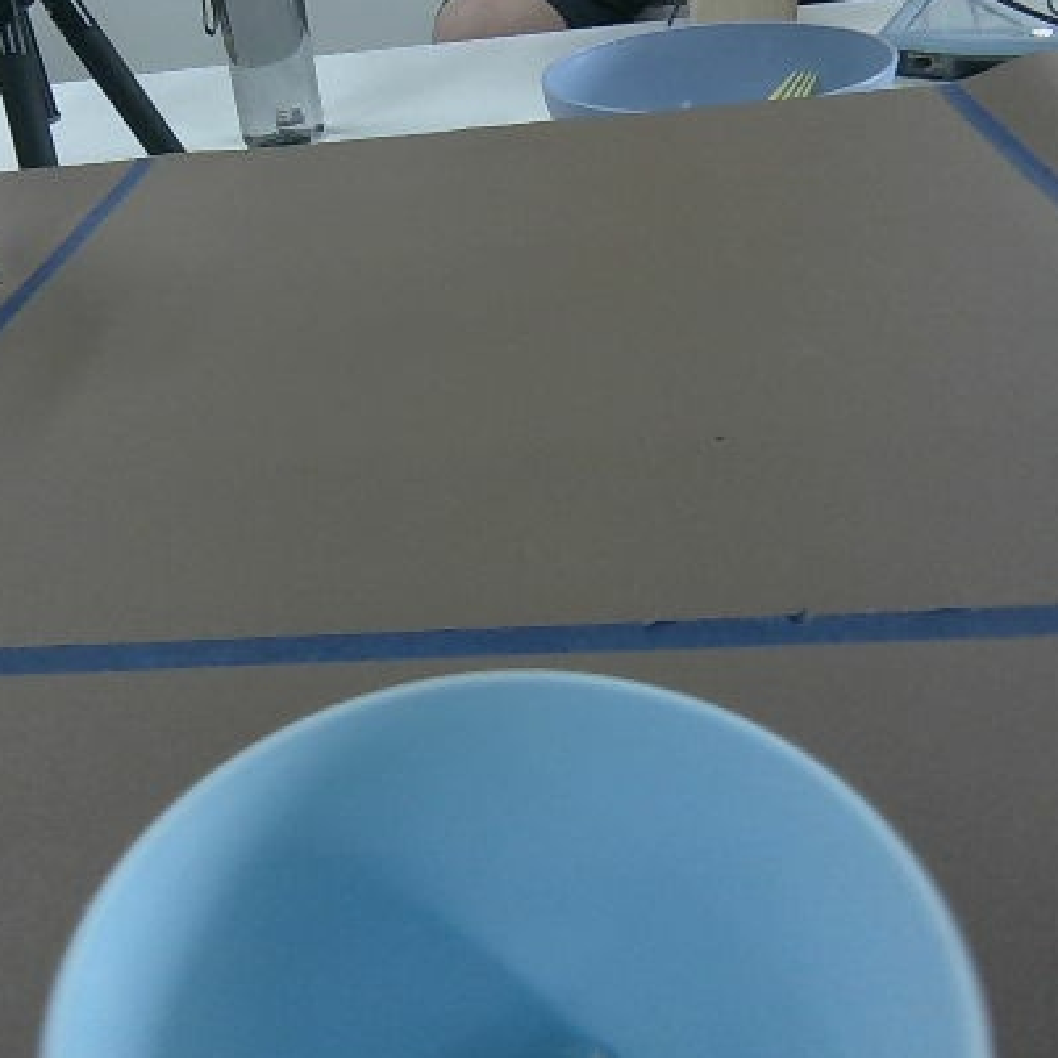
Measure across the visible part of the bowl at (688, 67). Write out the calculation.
Physical span: about 19.9 cm
Edge pixels: (542, 81), (890, 46)
Span in the image = sqrt((890 - 542)^2 + (81 - 46)^2) = 350 px
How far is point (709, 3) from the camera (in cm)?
114.1
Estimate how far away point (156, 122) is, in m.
0.85
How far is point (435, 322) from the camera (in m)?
0.43
